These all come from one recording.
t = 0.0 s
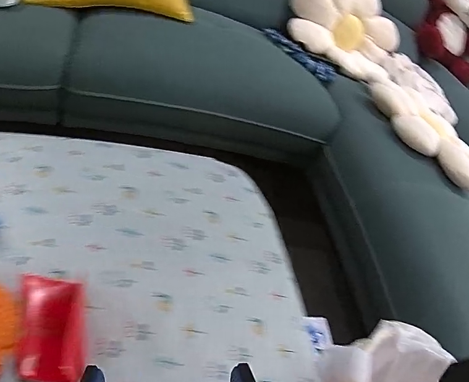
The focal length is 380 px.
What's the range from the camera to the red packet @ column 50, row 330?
about 24.6 centimeters

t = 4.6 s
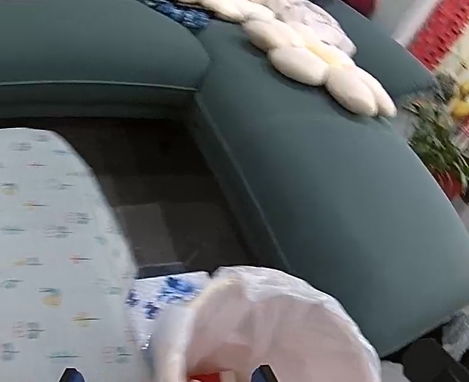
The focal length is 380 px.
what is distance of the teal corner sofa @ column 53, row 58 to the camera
about 72.6 centimeters

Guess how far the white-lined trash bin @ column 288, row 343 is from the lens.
about 44.8 centimeters

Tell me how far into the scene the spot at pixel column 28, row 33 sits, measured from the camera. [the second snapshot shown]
about 69.5 centimeters

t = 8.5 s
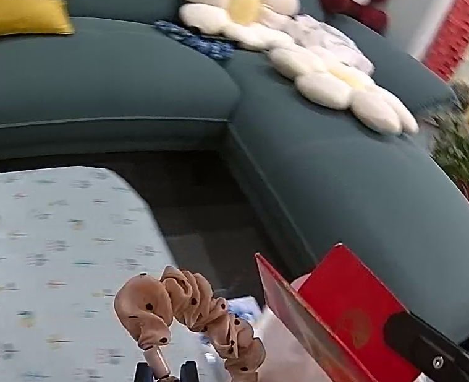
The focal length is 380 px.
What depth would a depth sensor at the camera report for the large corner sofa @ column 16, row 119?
about 71.6 centimeters

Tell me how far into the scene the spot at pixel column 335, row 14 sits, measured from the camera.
about 166.7 centimeters

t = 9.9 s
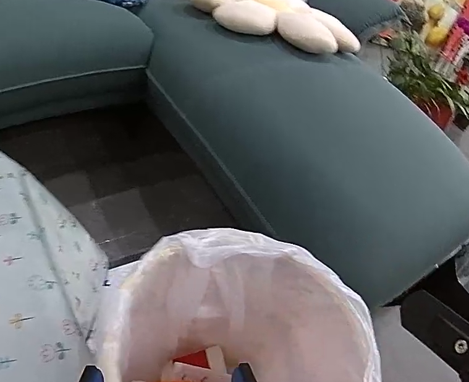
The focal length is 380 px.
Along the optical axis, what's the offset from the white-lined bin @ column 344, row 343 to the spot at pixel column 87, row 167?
about 67.2 centimeters

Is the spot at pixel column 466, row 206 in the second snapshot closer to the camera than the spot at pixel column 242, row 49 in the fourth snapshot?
no

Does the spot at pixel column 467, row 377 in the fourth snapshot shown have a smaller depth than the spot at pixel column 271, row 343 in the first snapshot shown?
yes

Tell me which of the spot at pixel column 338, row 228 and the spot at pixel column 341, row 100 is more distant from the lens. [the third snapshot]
the spot at pixel column 341, row 100

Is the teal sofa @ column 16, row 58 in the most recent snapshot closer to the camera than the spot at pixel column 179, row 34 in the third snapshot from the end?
yes

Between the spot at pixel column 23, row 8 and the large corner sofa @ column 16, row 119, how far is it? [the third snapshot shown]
about 33.3 centimeters

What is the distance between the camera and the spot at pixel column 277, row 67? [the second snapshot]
about 97.1 centimeters

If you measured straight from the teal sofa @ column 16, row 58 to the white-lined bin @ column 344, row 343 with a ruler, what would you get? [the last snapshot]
about 80.5 centimeters

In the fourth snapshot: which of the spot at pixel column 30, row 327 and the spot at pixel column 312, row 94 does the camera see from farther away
the spot at pixel column 312, row 94

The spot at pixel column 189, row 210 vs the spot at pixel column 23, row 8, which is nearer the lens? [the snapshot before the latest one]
the spot at pixel column 23, row 8

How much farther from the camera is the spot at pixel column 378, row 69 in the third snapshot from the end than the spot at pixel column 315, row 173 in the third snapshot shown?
58.8 centimeters

